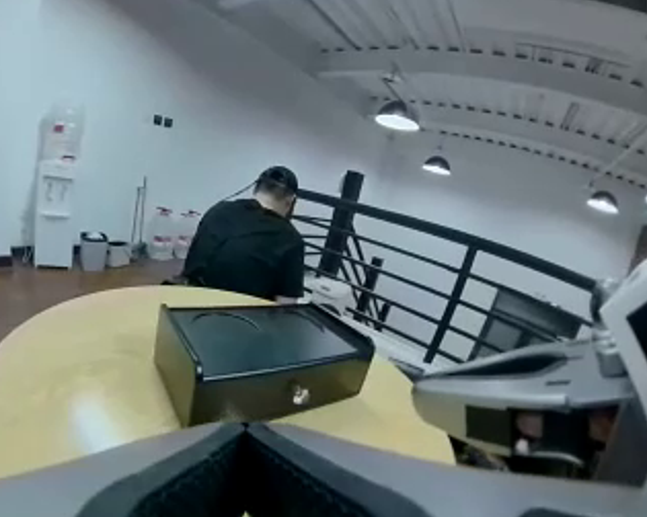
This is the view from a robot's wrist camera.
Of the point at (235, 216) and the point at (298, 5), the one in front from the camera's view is the point at (235, 216).
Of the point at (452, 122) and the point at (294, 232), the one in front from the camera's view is the point at (294, 232).
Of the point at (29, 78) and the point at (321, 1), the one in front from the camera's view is the point at (29, 78).
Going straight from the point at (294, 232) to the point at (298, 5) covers 3.1 metres.
